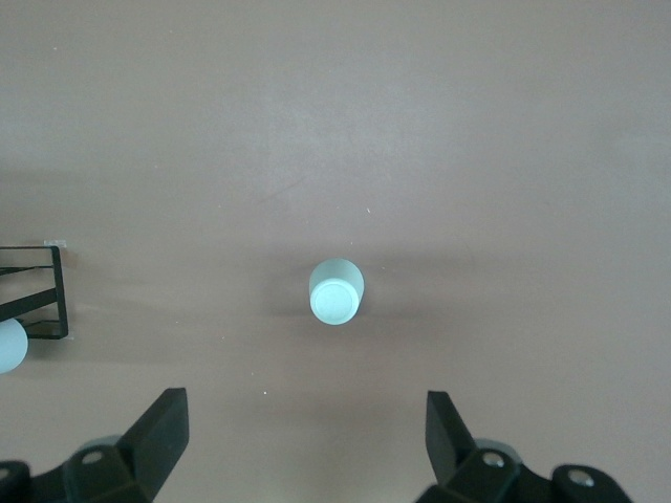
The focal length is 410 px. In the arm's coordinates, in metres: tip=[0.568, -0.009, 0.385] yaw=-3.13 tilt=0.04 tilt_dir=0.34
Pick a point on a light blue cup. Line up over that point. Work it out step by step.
Light blue cup: pixel (337, 280)
Going straight down, the gripper lands at: (336, 263)
Offset right in the image: about 0.002 m
Offset up in the image: about -0.011 m
Image right, in the arm's axes = (cos(yaw), sin(yaw)) = (cos(-3.13), sin(-3.13)) = (-1.000, -0.012)
Image up, in the arm's axes = (-sin(yaw), cos(yaw)) = (0.012, -1.000)
Move = offset right * image right + offset up * image up = 0.002 * (-1.000, -0.012) + (-0.011) * (0.012, -1.000) = (-0.002, 0.011) m
Goal = tip + move = (0.568, -0.009) + (-0.002, 0.011) = (0.566, 0.002) m
Length of the move = sqrt((-0.002)^2 + 0.011^2) = 0.011 m
Lined up before the move (within 0.02 m)? 0.011 < 0.02, so yes
